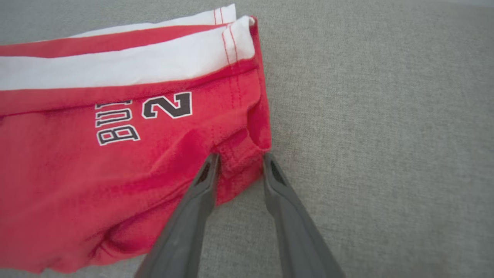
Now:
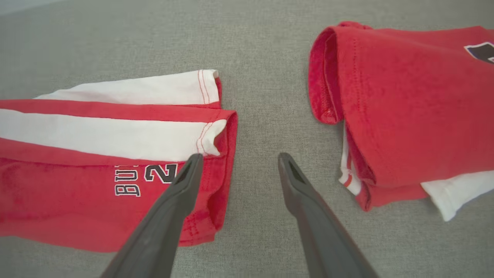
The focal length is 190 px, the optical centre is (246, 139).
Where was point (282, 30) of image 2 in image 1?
[446, 197]
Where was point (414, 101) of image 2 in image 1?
out of view
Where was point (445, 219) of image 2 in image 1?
out of view
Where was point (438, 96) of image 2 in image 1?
out of view
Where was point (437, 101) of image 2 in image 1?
out of view
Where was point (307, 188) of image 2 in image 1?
on the gripper
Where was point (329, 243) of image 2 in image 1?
on the gripper
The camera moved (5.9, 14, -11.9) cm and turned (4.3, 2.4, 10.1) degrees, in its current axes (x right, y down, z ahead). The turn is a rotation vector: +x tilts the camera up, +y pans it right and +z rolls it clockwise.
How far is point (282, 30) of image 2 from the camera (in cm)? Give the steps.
Same point in image 1: (446, 197)
Lens distortion: too large to triangulate
Depth ≈ 21.1 cm
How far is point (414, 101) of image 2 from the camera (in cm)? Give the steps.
Same point in image 1: out of view, so can't triangulate
Depth ≈ 13.3 cm
